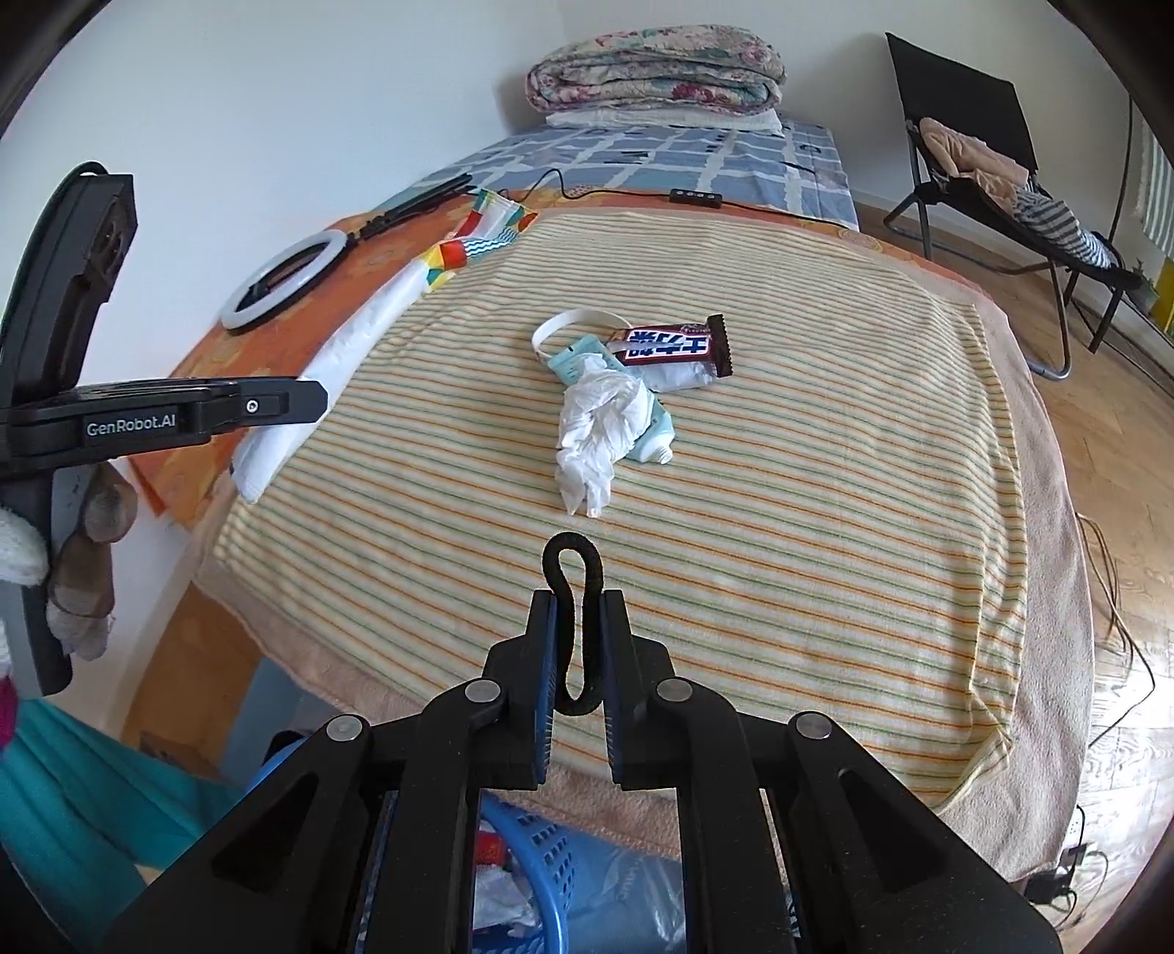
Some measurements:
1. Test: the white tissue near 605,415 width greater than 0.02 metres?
yes
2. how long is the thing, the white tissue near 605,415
Probably 0.076 metres.
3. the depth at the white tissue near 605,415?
Estimated at 0.230 metres.
